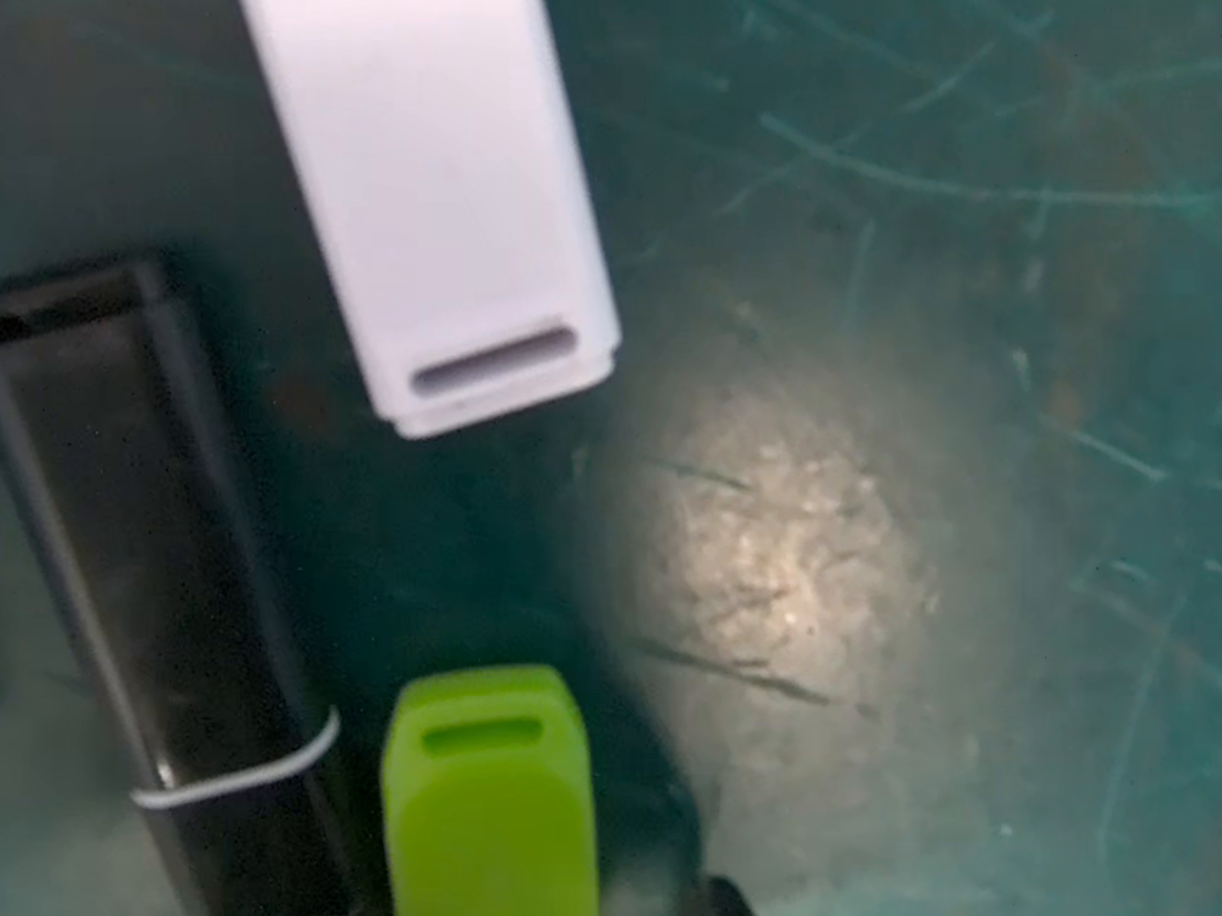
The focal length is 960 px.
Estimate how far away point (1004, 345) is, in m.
0.083
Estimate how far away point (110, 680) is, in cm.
8.0
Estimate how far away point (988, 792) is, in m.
0.096
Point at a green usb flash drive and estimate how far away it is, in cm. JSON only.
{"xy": [483, 749], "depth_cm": 7.9}
